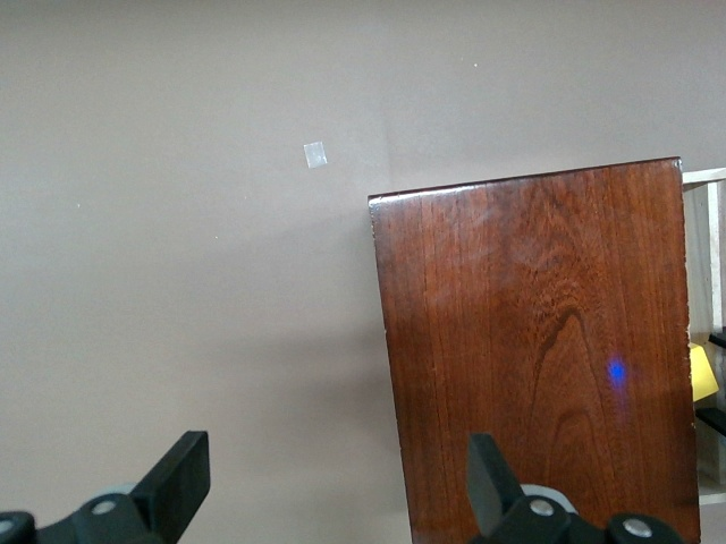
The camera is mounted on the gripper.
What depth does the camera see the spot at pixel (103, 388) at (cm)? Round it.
The spot at pixel (103, 388) sits about 60 cm away.

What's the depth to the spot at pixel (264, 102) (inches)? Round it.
About 22 in from the camera.

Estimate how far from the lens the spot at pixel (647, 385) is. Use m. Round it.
Looks like 0.37 m.

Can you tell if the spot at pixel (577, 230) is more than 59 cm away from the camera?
nope

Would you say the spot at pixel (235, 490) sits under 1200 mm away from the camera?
yep

